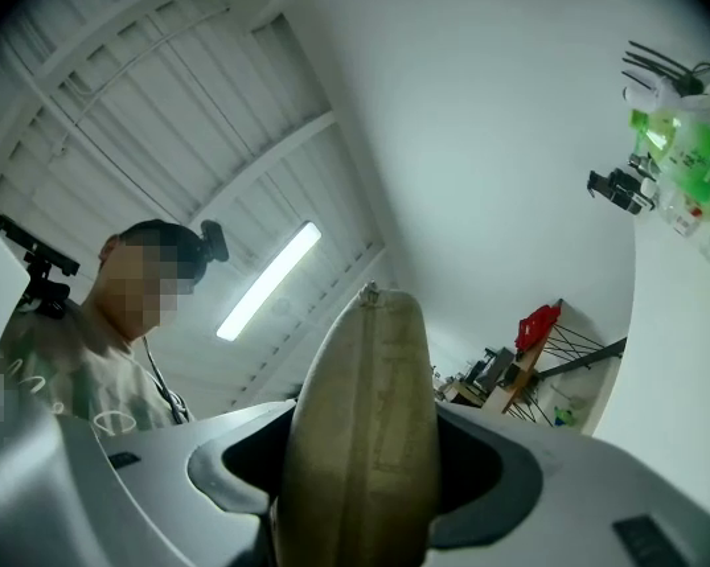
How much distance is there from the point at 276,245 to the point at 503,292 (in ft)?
7.232

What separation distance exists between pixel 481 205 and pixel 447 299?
1.676m

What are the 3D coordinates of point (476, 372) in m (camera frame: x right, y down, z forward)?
(2.391, 1.689, 3.301)

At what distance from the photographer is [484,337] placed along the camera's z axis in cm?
256.9

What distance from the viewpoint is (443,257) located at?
77.78 inches

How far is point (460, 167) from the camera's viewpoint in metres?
1.100

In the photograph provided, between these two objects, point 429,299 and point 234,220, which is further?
point 429,299

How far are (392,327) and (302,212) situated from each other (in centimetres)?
196.2

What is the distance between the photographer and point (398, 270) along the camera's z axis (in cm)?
314.4

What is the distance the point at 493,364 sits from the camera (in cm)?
235.3

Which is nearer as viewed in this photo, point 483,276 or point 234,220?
point 234,220

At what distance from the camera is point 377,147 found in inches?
56.52

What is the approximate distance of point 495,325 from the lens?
214.3 centimetres

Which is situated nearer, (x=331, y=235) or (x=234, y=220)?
(x=234, y=220)

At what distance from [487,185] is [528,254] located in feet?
1.899

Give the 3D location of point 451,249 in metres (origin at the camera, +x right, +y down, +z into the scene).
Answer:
(0.913, -0.340, 1.792)

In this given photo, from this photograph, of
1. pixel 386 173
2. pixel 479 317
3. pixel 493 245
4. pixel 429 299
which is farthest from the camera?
pixel 429 299

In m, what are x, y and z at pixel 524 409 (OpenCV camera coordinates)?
(2.392, 1.698, 1.948)

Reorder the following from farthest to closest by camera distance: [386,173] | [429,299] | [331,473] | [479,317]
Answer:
1. [429,299]
2. [479,317]
3. [386,173]
4. [331,473]

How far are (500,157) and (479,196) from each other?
0.320m

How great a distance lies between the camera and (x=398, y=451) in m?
0.066

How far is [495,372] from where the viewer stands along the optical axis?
90.85 inches

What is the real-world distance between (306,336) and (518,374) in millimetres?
2306
